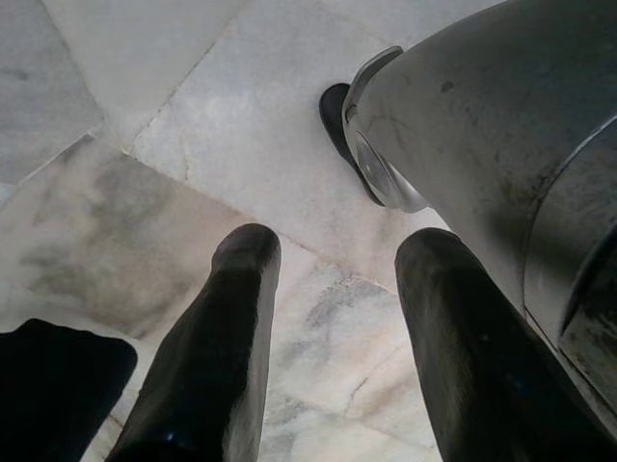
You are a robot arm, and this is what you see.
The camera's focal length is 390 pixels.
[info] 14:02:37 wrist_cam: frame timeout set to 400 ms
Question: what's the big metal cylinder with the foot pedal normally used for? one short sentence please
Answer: it's normally used for throwing away trash.

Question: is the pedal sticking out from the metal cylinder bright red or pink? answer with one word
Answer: black

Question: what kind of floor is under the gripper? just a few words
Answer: polished marble tiles

Question: i need the depth for the spot at 65,48
Use mm. Roughly is fine.
Answer: 525

Question: What distance is the marble floor seen at 194,124 from the camera at in mm? Roughly is fine.
Answer: 556

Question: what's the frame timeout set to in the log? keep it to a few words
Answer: 400 ms

Question: Is the spot at 19,278 located more distant from the camera compared to the spot at 264,95?
Answer: Yes.

